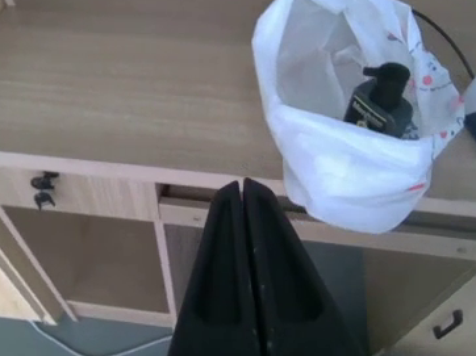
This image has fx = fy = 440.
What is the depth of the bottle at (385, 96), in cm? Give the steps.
Physical size ≈ 6.1 cm
Edges: (356, 86), (411, 106)
Size in pixels = sqrt((411 - 356)^2 + (106 - 86)^2) = 59 px
Depth = focal length * physical size / size in pixels = 440 * 6.1 / 59 = 45.5 cm
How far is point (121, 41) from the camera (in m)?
0.699
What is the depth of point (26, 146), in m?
0.565
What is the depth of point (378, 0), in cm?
54.7
